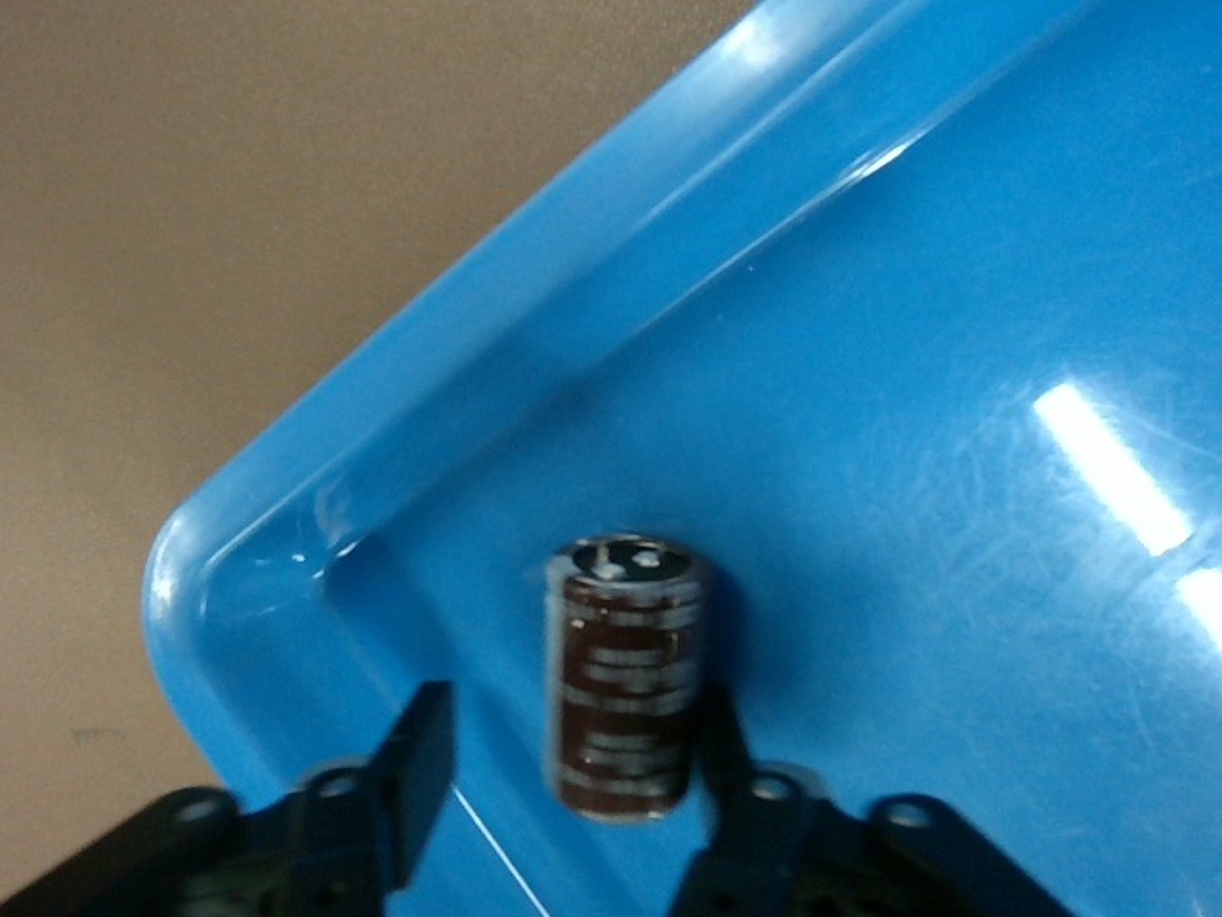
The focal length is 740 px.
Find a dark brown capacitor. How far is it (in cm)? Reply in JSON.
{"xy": [627, 677], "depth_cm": 12.4}
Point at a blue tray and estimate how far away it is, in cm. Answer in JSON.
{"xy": [478, 323], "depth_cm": 11.7}
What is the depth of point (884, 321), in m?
0.127
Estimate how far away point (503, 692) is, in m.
0.166
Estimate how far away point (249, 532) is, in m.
0.139
